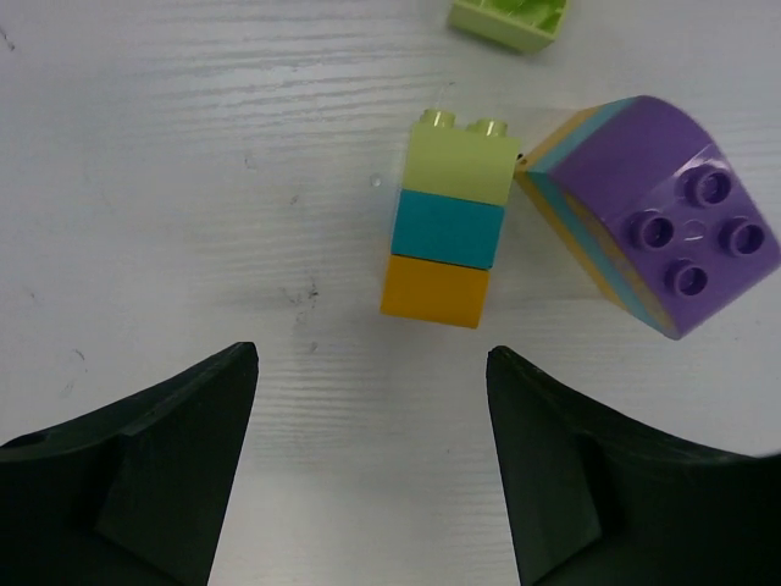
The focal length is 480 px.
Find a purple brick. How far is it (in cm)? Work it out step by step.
Location: (652, 173)
Opposite edges: (605, 125), (742, 292)
Size in the image = √((742 − 605)² + (292 − 125)²) = 216 px
True size ≈ 5.5 cm
Depth = focal length × true size ÷ size in the image = 480 × 5.5 ÷ 216 = 12.2 cm
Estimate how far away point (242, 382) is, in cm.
13.7
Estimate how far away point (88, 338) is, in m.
0.18
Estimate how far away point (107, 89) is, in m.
0.16
